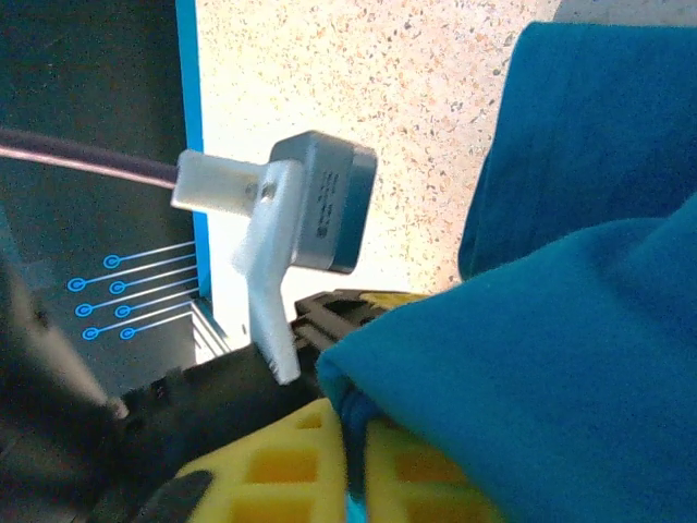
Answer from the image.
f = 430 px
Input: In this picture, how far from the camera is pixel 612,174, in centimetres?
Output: It's about 13.3 cm away.
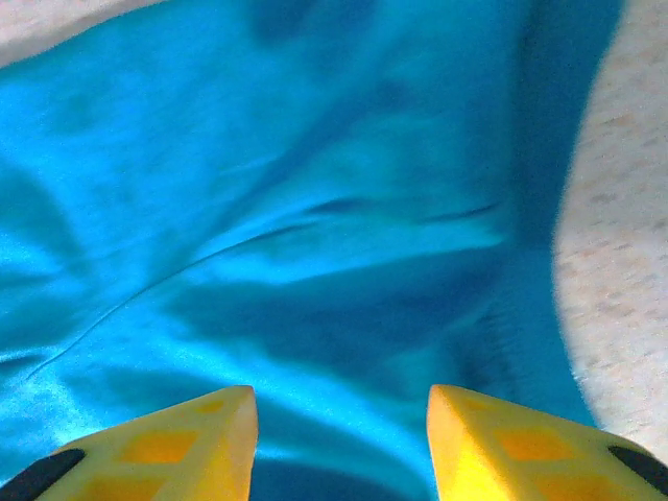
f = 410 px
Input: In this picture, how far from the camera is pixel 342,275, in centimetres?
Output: It's about 13.9 cm away.
